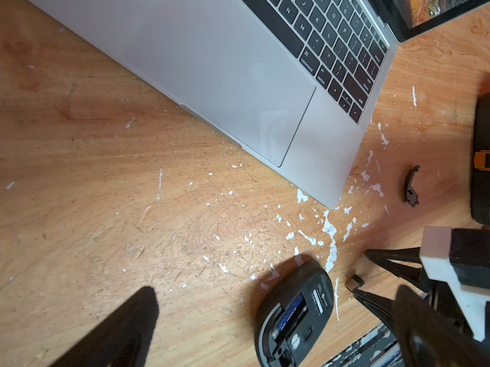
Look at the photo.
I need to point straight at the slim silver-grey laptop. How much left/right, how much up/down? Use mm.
The offset is 6 mm left and 83 mm up.
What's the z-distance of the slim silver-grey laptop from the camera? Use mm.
200 mm from the camera.
